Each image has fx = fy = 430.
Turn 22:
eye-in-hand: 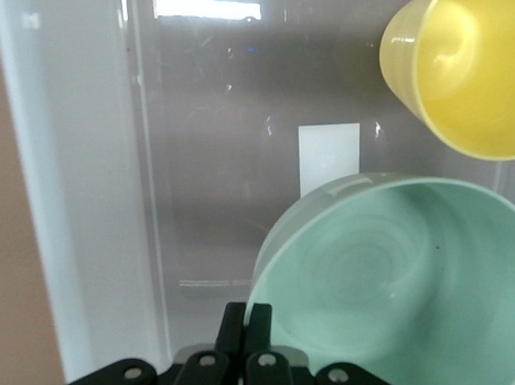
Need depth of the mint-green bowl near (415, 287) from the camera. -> It's about 19.5 cm away.
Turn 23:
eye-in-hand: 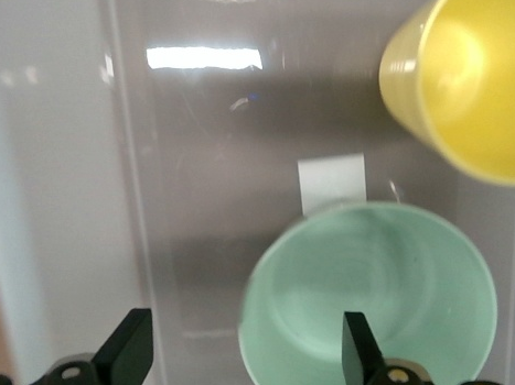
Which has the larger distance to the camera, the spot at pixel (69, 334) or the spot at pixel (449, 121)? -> The spot at pixel (69, 334), I'd say.
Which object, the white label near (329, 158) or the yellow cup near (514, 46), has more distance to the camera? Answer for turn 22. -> The white label is farther.
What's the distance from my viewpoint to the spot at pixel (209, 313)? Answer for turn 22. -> Roughly 28.3 cm from the viewpoint.
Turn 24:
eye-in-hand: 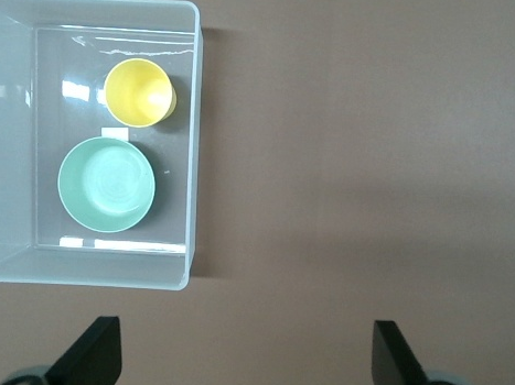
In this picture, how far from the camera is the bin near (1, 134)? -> Close to 51.7 cm.
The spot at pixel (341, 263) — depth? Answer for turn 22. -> The spot at pixel (341, 263) sits about 18.9 cm away.
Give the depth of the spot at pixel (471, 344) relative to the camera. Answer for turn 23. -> Estimated at 20.7 cm.
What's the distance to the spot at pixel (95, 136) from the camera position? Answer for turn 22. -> It's 24.4 cm away.
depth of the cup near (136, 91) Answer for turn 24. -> Maybe 53.0 cm.
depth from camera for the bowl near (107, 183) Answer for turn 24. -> It's roughly 57.9 cm from the lens.
